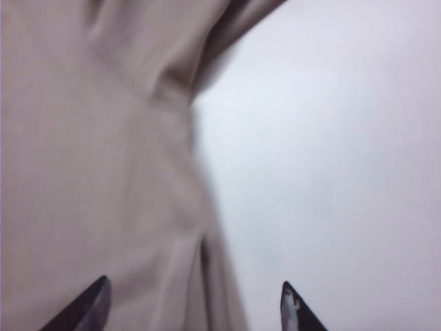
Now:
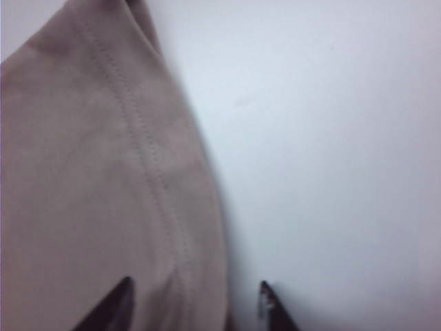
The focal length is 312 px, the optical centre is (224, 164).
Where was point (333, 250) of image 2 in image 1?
out of view
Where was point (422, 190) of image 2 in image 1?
out of view
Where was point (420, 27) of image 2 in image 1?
out of view
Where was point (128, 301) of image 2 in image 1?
on the gripper
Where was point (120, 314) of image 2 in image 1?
on the gripper
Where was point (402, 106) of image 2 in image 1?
out of view
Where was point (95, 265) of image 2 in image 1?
out of view
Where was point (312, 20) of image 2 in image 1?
out of view
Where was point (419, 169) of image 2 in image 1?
out of view
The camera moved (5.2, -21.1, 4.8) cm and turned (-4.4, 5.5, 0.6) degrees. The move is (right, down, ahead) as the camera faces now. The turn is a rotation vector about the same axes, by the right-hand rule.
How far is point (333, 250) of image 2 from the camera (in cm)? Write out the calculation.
In image 1: out of view, so can't triangulate
Depth by eye ≈ 10.3 cm
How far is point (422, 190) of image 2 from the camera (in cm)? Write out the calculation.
In image 1: out of view, so can't triangulate
Depth by eye ≈ 9.6 cm
